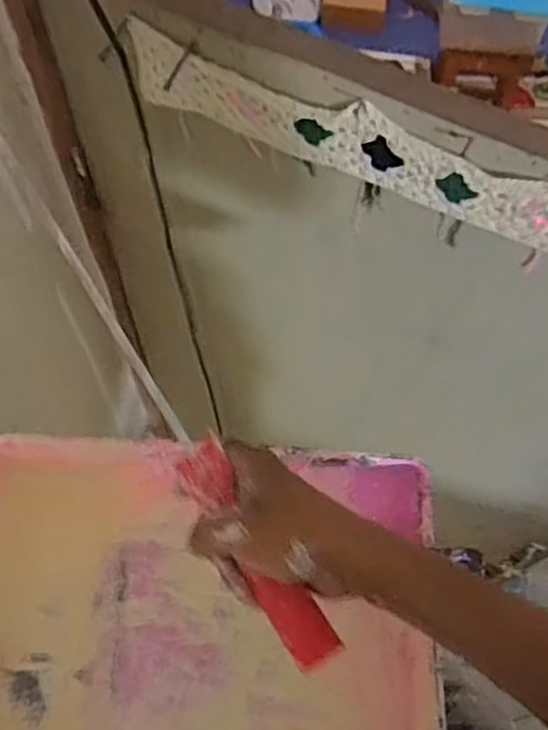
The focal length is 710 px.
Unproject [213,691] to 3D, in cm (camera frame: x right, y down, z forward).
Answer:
(-4.5, 24.3, 50.4)

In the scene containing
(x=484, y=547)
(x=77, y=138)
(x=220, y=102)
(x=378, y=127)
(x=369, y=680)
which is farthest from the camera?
(x=484, y=547)

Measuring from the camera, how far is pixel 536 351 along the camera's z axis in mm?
814

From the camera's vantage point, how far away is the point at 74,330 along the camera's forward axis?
1.112m

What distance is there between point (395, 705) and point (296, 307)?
1.879 ft

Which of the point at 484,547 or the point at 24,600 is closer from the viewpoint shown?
the point at 24,600

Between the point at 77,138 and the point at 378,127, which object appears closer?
the point at 378,127

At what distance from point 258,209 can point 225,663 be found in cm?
49.9

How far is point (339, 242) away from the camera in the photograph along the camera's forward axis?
78.2 cm

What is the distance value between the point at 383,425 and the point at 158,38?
0.604m

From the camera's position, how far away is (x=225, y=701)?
19.70 inches

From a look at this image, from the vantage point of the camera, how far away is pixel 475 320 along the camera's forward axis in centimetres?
81.0

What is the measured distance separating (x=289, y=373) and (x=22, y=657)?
2.112 ft

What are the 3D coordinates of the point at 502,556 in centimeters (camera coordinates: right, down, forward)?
(44.2, 37.4, 132.8)

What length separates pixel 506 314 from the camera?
30.82 inches

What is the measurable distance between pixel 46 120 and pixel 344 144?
396mm

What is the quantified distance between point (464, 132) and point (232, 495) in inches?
15.18

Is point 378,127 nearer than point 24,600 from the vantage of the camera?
No

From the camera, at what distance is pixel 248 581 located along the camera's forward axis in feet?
1.221

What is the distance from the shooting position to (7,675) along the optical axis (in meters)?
0.532

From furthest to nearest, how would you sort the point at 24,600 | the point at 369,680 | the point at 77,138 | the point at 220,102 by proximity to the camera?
the point at 77,138
the point at 220,102
the point at 24,600
the point at 369,680

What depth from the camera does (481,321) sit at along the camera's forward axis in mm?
806

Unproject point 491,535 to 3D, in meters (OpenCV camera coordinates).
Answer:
(0.419, 0.331, 1.324)
